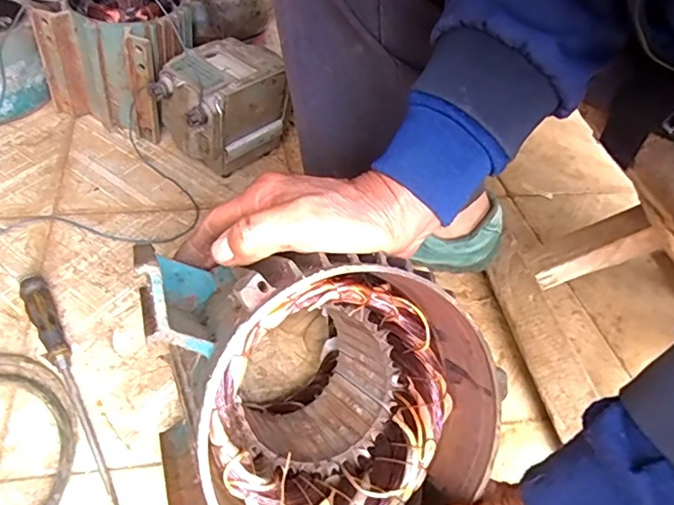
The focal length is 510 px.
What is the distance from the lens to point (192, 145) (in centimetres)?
61.0

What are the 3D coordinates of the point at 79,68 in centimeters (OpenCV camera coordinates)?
(-34.7, -24.9, 64.0)

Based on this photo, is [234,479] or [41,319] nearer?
[234,479]

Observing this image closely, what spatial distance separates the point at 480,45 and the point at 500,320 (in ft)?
1.21

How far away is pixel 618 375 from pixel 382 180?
423 millimetres

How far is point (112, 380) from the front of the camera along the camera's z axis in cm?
46.7

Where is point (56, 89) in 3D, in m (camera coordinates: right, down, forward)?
(-0.395, -0.229, 0.666)

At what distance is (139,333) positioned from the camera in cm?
50.3

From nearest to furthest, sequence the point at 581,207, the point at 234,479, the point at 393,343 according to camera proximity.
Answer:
1. the point at 234,479
2. the point at 393,343
3. the point at 581,207

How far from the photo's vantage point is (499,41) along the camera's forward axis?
27.9cm

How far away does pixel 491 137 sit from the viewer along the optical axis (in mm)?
294

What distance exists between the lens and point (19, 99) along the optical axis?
64.9 centimetres

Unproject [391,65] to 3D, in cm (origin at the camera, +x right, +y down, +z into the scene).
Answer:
(4.0, -14.5, 39.4)

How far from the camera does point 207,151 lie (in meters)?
0.61

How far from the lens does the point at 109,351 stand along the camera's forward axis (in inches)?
19.17

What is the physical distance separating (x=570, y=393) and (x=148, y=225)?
47.4cm

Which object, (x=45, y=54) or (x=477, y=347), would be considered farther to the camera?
(x=45, y=54)

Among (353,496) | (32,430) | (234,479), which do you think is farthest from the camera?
(32,430)

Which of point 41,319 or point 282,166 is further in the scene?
point 282,166

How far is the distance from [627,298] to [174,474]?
55.0 cm

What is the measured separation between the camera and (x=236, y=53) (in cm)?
61.9

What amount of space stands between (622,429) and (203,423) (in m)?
0.20

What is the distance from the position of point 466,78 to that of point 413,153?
4.9 cm
